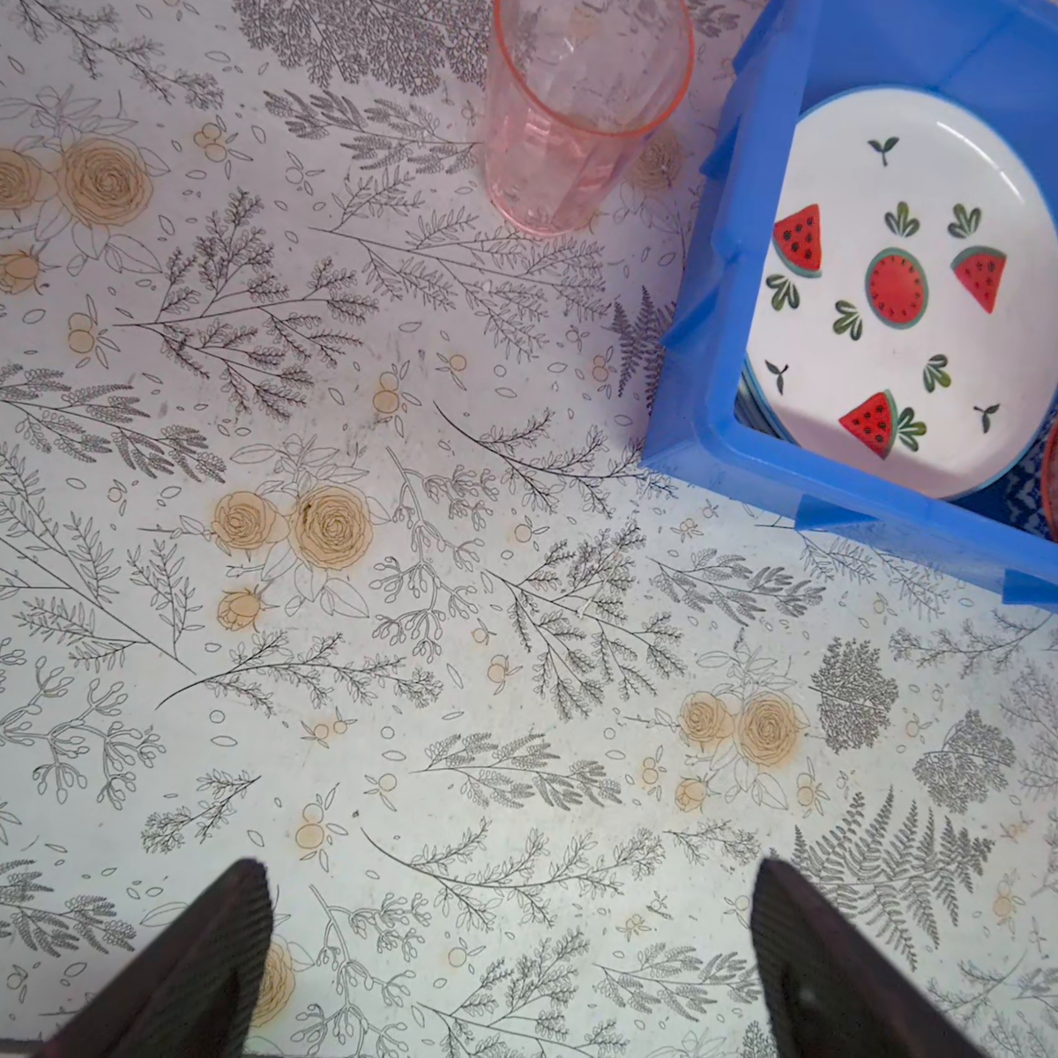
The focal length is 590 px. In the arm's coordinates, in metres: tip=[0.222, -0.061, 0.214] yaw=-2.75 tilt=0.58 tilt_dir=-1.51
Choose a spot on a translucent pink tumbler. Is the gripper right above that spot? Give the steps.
Translucent pink tumbler: at (570, 126)
Where the gripper would land: (420, 695)
Gap right in the picture ≈ 0.049 m
Gap up in the picture ≈ 0.216 m
Picture right, in the arm's axes = (cos(yaw), sin(yaw)) = (cos(-2.75), sin(-2.75)) = (-0.924, -0.382)
Picture up, in the arm's axes = (-sin(yaw), cos(yaw)) = (0.382, -0.924)
Move = gap right × picture right + gap up × picture up = 0.049 × (-0.924, -0.382) + 0.216 × (0.382, -0.924) = (0.037, -0.218) m
New position = tip + move = (0.222, -0.061) + (0.037, -0.218) = (0.259, -0.279) m
Length of the move = √(0.037² + (-0.218)²) = 0.221 m
Lined up (within 0.02 m)? 0.221 ≥ 0.02, so no
